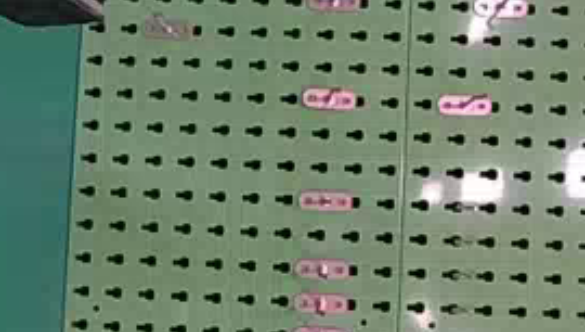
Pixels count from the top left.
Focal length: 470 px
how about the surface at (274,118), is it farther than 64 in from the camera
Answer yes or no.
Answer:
no
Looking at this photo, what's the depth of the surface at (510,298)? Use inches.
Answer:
Depth: 25.6 in.
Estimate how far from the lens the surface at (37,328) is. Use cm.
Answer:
Looks like 65.5 cm.
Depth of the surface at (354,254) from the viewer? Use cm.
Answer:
Its depth is about 67.7 cm.
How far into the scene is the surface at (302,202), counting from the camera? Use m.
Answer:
0.689 m.
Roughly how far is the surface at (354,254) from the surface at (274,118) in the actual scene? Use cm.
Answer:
My estimate is 23.5 cm.
